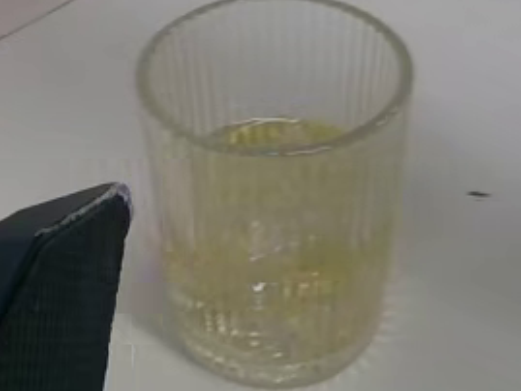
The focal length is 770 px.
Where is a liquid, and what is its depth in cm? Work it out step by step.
Location: (275, 326)
Endpoints: (167, 267), (388, 267)
Span in the image = 388 - 167 = 221 px
Actual span ~ 6.4 cm
Depth = focal length * actual span / span in the image = 770 * 6.4 / 221 = 22.3 cm
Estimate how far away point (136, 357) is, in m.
0.232
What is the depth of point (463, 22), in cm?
37.5
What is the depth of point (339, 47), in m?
0.215
